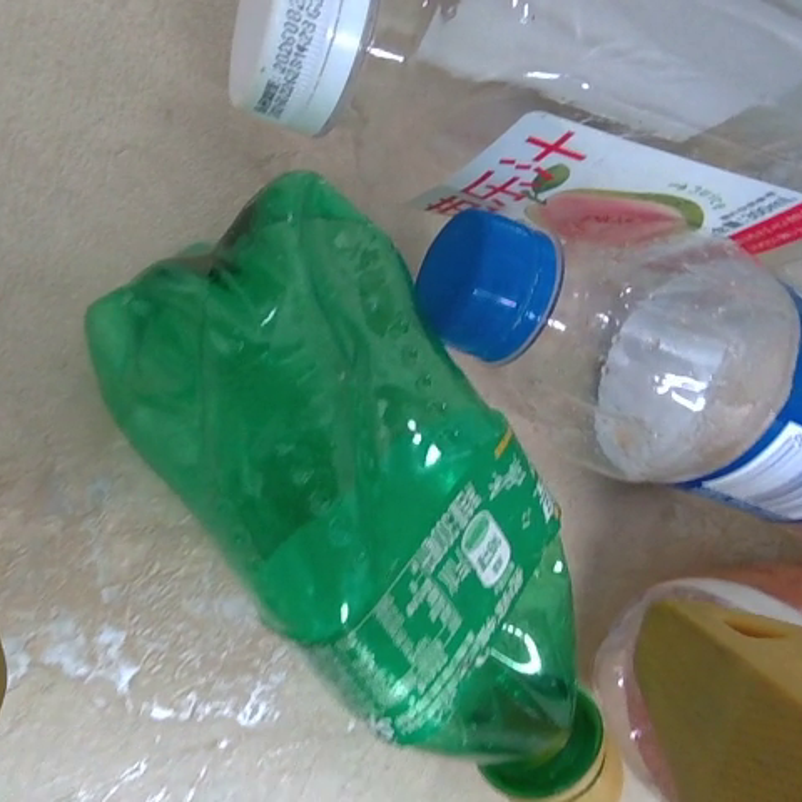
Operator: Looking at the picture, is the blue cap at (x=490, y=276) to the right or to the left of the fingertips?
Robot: right
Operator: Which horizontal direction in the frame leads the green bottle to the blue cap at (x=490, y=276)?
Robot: right
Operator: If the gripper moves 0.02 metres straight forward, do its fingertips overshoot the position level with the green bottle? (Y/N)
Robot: N
